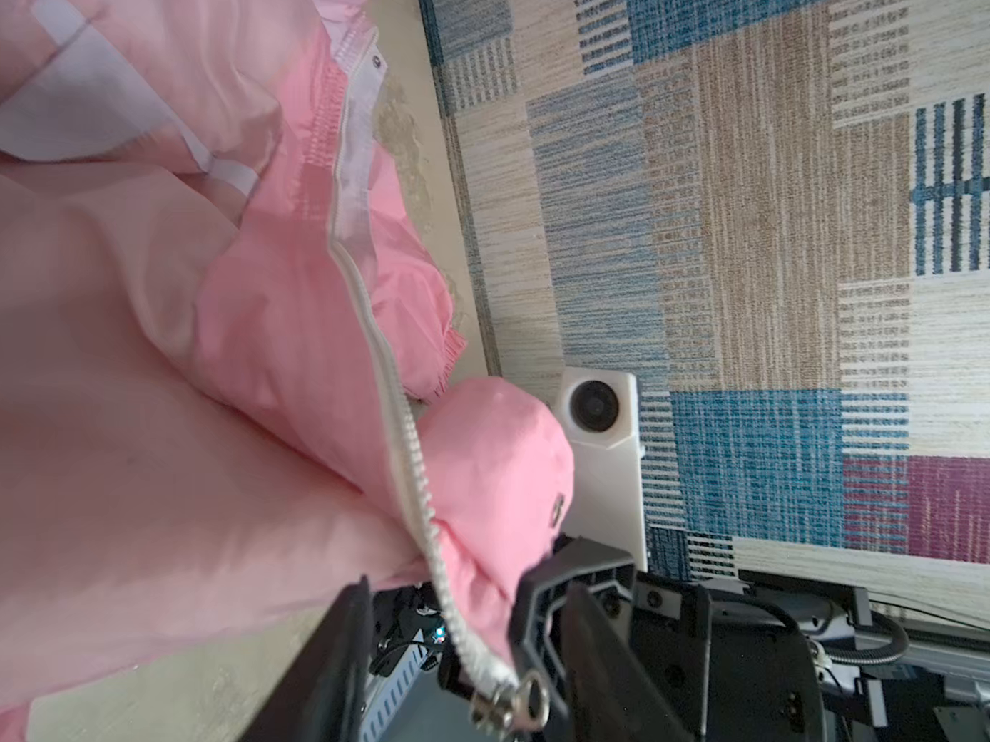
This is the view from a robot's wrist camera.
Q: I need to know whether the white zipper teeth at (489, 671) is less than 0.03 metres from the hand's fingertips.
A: No
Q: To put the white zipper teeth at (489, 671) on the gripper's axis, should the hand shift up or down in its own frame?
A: Down
